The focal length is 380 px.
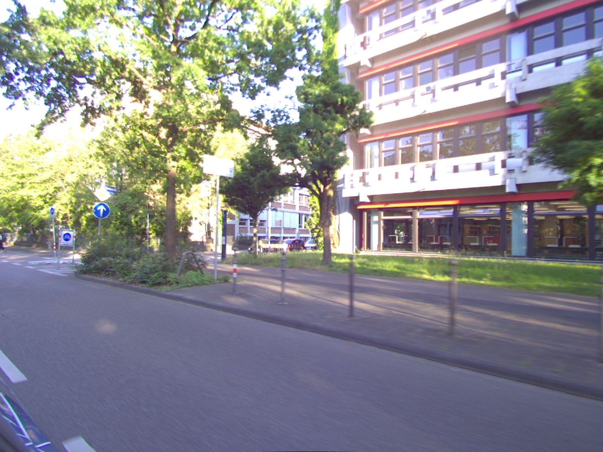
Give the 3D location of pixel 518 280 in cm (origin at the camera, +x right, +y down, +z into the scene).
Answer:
(630, 155, 1079)

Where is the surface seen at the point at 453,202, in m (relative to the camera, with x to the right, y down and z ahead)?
(8.24, -1.25, 20.15)

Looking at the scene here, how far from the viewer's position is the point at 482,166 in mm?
19437

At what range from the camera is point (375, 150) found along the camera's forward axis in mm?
24365

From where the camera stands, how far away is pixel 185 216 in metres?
33.4

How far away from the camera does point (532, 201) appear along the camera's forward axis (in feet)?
58.4

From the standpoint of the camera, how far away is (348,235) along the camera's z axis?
25336 millimetres

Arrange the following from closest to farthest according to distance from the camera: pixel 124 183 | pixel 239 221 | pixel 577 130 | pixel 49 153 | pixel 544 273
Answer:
pixel 577 130
pixel 544 273
pixel 124 183
pixel 49 153
pixel 239 221

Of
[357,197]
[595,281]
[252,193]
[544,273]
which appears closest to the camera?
[595,281]

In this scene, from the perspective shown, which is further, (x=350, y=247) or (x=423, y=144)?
(x=350, y=247)

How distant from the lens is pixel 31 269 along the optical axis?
17053 mm

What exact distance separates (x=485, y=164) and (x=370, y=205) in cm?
707

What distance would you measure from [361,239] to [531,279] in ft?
52.2

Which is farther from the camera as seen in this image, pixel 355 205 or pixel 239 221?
pixel 239 221

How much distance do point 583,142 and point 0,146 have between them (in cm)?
5349

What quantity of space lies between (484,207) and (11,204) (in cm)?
3925

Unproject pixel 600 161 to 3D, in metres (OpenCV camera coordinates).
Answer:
(6.88, -1.45, 8.47)

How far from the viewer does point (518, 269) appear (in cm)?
1281

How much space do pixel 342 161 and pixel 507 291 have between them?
21.4 ft

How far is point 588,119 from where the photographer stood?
904 cm

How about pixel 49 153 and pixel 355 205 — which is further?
pixel 49 153

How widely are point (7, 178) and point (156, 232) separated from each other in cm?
1665

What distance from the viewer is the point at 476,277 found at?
11677mm
